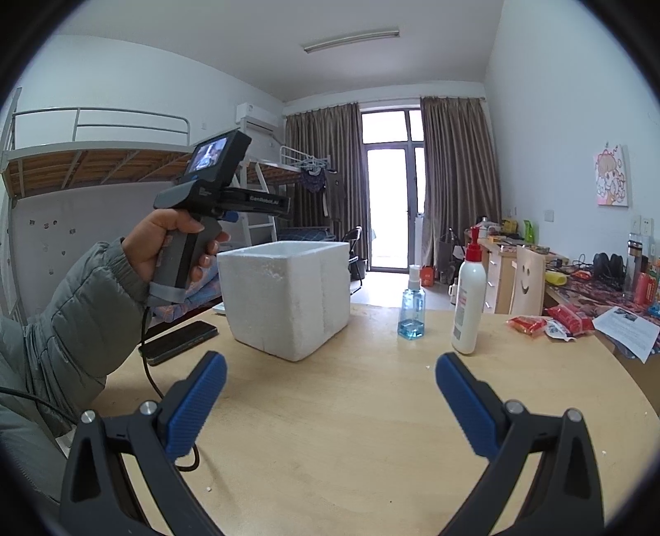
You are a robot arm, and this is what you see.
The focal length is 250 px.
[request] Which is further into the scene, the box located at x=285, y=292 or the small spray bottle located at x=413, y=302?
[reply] the small spray bottle
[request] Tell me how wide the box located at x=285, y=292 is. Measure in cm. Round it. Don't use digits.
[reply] twenty-three centimetres
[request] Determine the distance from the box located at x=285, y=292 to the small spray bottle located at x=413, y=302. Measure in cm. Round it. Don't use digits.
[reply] twenty-two centimetres
